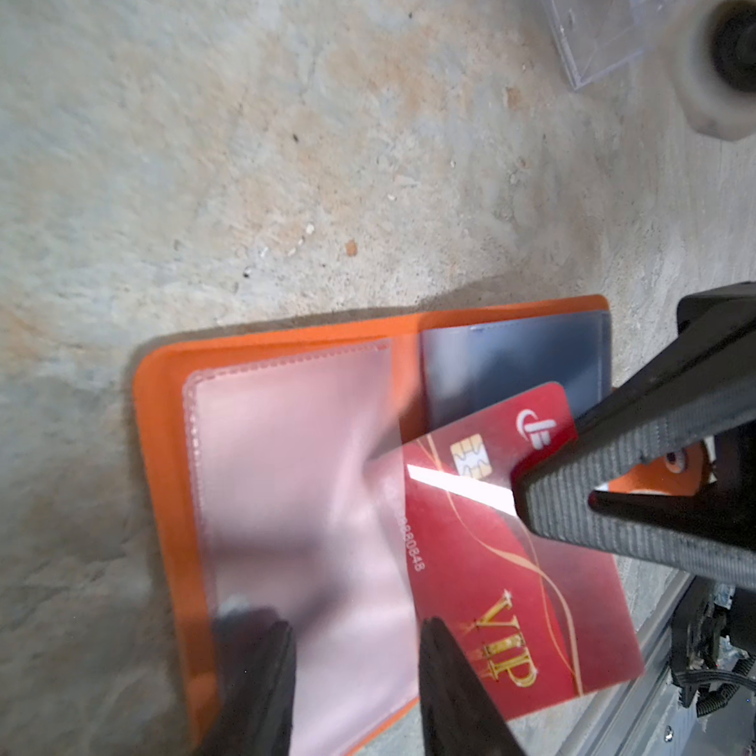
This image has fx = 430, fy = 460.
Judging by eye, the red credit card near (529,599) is 0.11 metres from the camera.
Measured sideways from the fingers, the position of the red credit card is 0.05 metres right.
